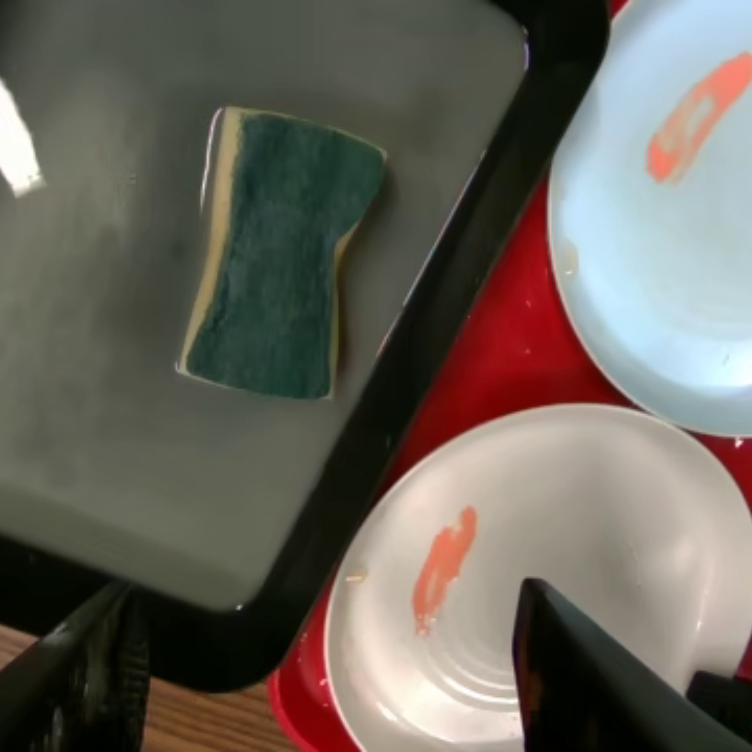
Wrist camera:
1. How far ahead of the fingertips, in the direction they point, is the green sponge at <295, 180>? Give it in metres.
about 0.147 metres
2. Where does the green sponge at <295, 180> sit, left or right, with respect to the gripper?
left
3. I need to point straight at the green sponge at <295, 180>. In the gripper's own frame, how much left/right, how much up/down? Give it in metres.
left by 0.011 metres; up by 0.034 metres
